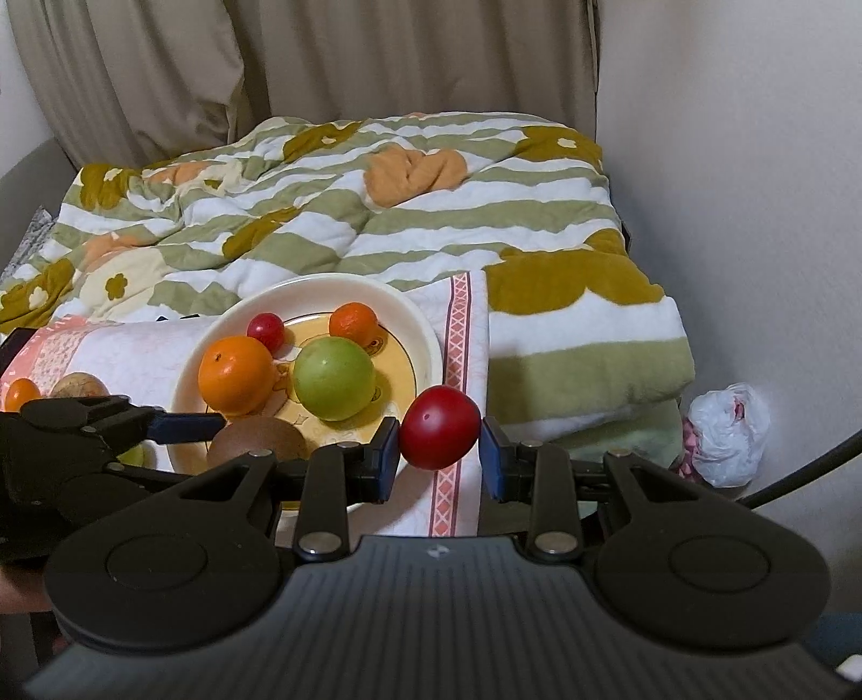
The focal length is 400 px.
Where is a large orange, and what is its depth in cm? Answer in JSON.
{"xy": [237, 372], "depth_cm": 23.9}
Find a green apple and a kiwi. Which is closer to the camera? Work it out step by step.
Green apple: pixel (333, 372), depth ≈ 23.0 cm
Kiwi: pixel (249, 433), depth ≈ 20.0 cm
Comparison: 20.0 < 23.0
Closer to the camera: kiwi
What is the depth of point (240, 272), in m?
0.61
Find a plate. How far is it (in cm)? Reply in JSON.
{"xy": [303, 302], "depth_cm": 31.3}
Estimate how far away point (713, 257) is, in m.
0.57
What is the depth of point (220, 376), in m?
0.24
